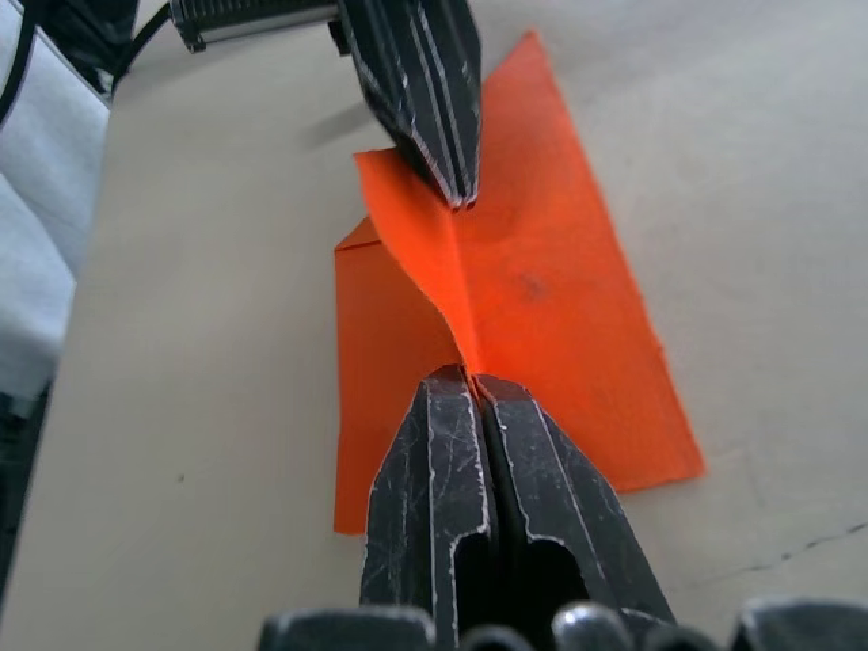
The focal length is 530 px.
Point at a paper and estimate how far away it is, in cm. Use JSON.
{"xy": [513, 288], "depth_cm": 12.4}
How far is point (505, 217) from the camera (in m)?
0.143
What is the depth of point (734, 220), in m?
0.127
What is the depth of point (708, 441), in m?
0.104
